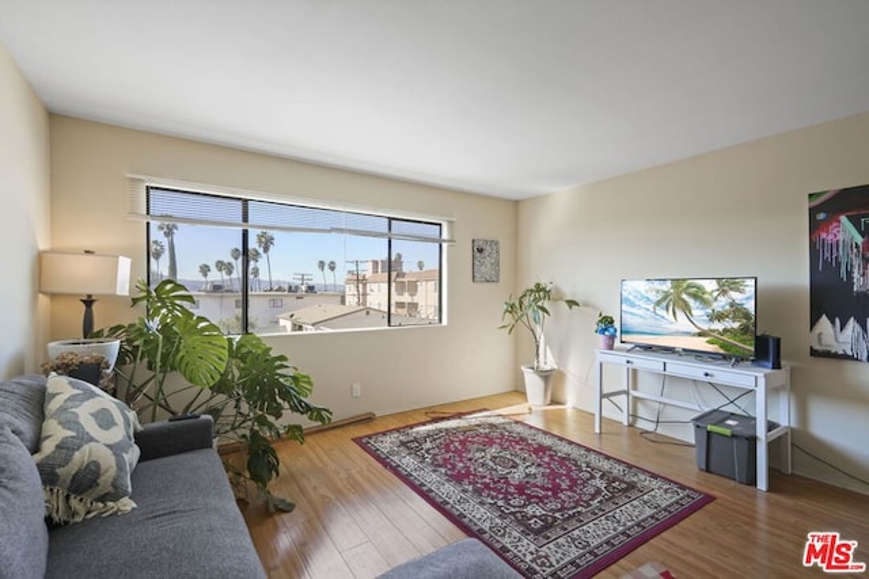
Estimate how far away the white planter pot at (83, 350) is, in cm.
212.7
